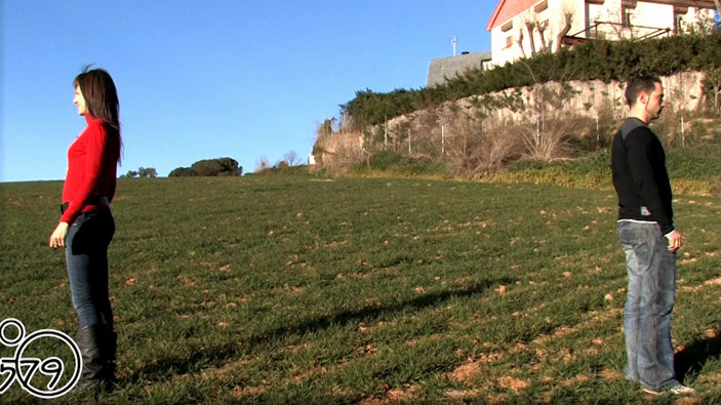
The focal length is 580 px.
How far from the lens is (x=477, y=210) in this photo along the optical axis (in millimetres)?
13508

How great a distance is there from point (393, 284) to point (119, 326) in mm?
2999

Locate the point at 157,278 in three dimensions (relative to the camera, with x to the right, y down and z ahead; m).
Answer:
(-2.50, 0.93, 7.21)

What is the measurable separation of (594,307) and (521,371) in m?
2.10

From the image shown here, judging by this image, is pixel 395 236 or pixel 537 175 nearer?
pixel 395 236

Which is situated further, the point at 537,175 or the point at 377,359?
the point at 537,175

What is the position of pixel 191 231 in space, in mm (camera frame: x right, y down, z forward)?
(-3181, 538, 10987)

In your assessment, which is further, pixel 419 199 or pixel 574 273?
pixel 419 199

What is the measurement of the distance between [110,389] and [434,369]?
214 cm

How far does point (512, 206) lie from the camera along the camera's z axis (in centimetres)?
1403

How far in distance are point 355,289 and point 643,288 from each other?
11.4ft

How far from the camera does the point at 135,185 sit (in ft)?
70.2

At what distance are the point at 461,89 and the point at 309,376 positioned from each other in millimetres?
24447

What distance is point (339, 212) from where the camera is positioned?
43.2 feet

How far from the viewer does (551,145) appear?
21166 mm

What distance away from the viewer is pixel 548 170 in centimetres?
2037

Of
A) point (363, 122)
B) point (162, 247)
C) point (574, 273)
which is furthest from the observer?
point (363, 122)

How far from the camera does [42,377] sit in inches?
155

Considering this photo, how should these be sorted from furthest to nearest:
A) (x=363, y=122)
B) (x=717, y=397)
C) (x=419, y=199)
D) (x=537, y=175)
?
1. (x=363, y=122)
2. (x=537, y=175)
3. (x=419, y=199)
4. (x=717, y=397)

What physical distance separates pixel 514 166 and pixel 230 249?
14.7 metres

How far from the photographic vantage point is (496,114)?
25.0m

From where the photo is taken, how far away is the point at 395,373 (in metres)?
4.00

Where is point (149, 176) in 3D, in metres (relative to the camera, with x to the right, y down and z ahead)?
(-10.12, -1.23, 27.97)
